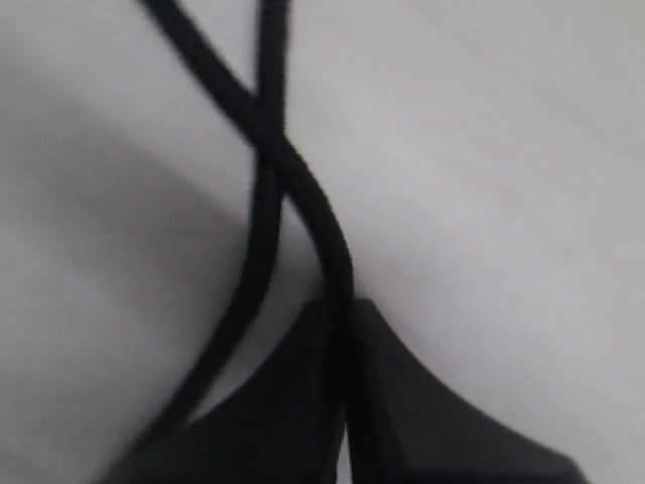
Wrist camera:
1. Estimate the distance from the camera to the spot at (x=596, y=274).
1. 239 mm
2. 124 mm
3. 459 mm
2. 124 mm
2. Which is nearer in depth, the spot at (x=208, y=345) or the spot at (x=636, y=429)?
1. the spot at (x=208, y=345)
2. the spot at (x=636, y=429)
1. the spot at (x=208, y=345)
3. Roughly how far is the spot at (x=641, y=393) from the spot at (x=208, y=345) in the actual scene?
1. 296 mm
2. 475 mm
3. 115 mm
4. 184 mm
3. 115 mm
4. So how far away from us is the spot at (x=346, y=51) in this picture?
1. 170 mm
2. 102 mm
2. 102 mm
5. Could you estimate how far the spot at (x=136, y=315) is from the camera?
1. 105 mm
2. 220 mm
1. 105 mm
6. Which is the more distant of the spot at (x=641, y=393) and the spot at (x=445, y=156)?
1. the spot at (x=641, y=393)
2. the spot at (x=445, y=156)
1. the spot at (x=641, y=393)
